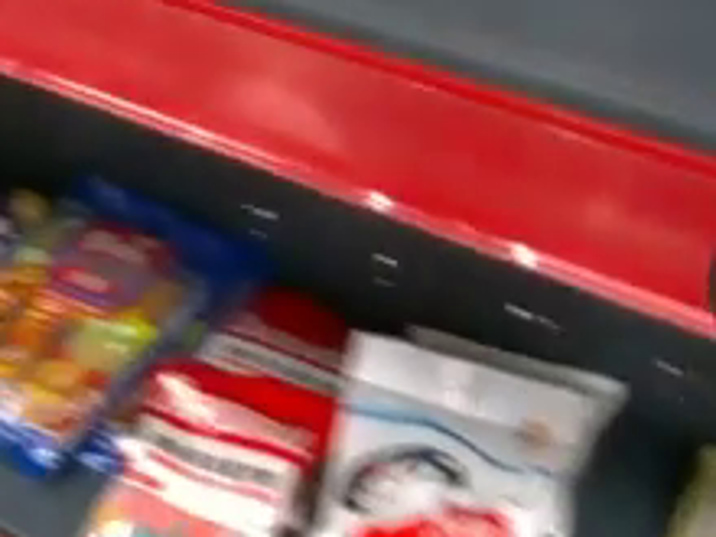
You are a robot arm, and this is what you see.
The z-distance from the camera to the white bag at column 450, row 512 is 61cm.
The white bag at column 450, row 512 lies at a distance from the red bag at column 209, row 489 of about 14cm.
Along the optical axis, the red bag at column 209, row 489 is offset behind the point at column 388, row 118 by 34cm.
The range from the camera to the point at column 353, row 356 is 75cm.
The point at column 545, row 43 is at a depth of 29cm.
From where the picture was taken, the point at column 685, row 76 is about 29cm away.
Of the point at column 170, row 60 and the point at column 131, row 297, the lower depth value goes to the point at column 170, row 60.
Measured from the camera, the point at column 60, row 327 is 72cm away.
